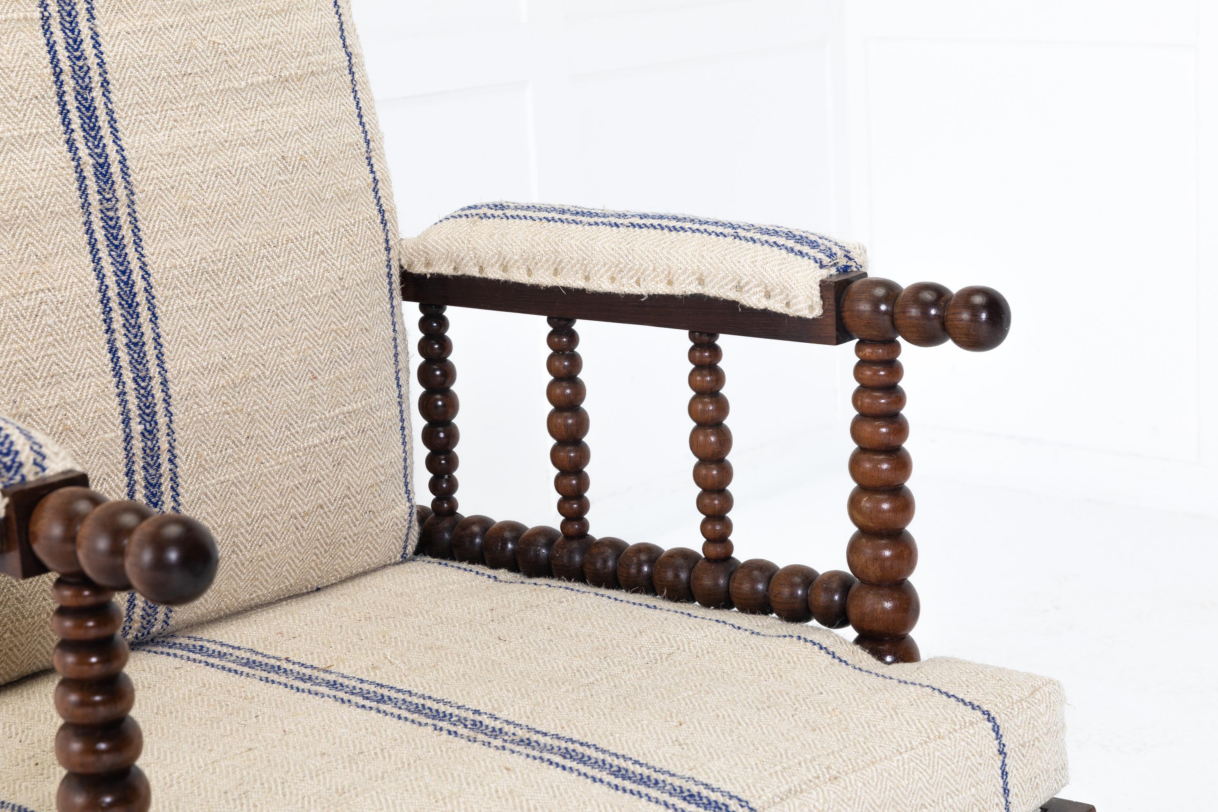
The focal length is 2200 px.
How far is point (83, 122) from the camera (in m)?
1.536
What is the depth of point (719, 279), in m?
1.507
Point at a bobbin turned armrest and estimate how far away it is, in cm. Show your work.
Position in the image: (682, 275)
Endpoints: (400, 246), (1009, 314)
Apparent size = √((1009 − 400)² + (314 − 246)²) = 613 px
Actual size ≈ 43.0 cm
Distance from the camera = focal length × actual size / apparent size = 2200 × 43.0 / 613 = 154.3 cm
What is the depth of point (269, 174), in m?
1.631
